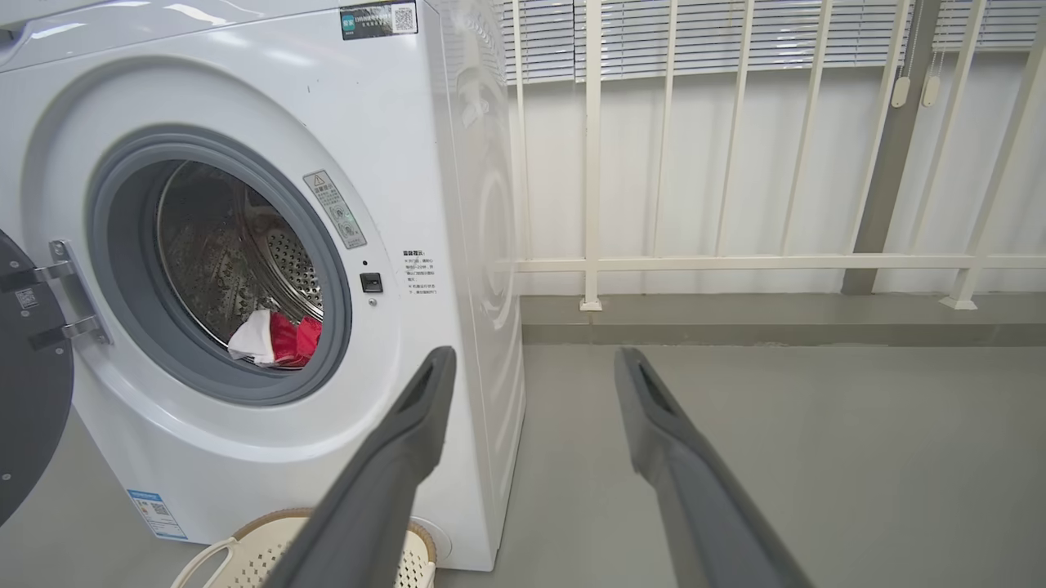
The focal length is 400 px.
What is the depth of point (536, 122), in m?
1.320
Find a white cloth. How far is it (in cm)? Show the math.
Position in the image: (252, 337)
Edges: (229, 341), (270, 337)
Apparent size = sqrt((270 - 229)^2 + (341 - 337)^2) = 41 px
Real size ≈ 6.2 cm
Depth = focal length * real size / apparent size = 400 * 6.2 / 41 = 60.5 cm
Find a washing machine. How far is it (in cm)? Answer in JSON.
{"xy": [256, 141], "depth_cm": 40.5}
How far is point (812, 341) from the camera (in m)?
1.232
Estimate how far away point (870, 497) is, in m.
0.704
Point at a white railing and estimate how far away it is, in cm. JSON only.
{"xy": [859, 262], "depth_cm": 122.6}
